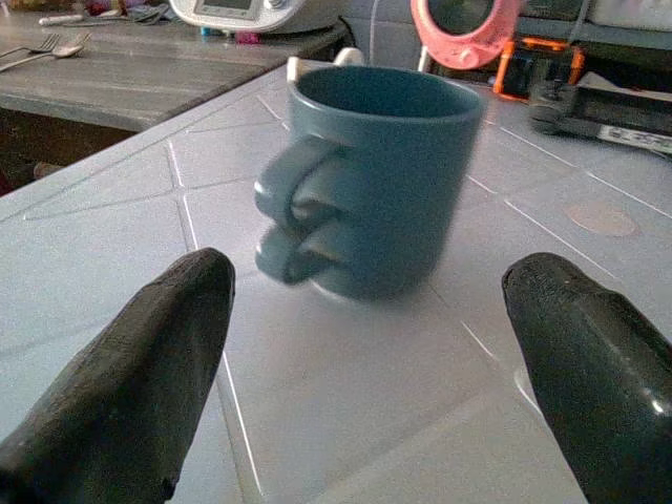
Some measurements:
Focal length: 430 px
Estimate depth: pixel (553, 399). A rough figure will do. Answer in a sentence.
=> I'd say 8 cm.
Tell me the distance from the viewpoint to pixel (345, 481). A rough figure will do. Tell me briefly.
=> About 13 cm.
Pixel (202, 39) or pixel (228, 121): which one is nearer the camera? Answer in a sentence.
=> That's pixel (228, 121).
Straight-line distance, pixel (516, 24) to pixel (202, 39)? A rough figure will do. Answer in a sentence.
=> That's roughly 49 cm.
